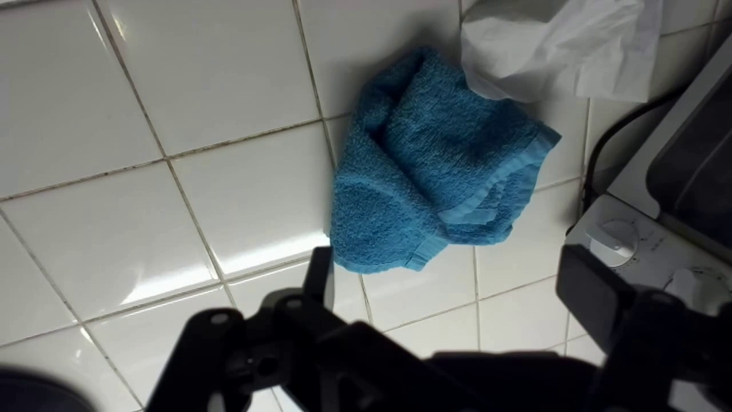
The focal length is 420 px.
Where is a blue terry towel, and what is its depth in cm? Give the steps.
Pixel: (446, 152)
Edge pixels: (372, 271), (474, 94)
Apparent span = √((474 − 372)² + (271 − 94)²) = 204 px
True span ≈ 15.1 cm
Distance from the camera = focal length × true span ÷ apparent span = 420 × 15.1 ÷ 204 = 31.1 cm
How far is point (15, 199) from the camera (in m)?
0.280
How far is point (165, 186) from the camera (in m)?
0.299
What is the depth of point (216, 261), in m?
0.338
